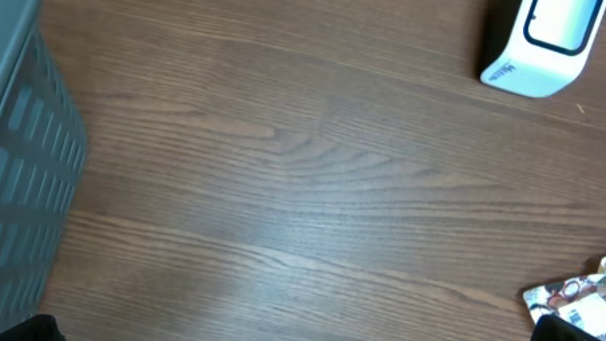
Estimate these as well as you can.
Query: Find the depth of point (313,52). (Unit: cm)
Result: 48.2
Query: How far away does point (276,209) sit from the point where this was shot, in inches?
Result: 17.4
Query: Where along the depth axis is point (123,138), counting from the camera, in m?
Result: 0.424
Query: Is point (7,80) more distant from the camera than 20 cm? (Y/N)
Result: N
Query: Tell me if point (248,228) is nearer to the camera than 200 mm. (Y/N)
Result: N
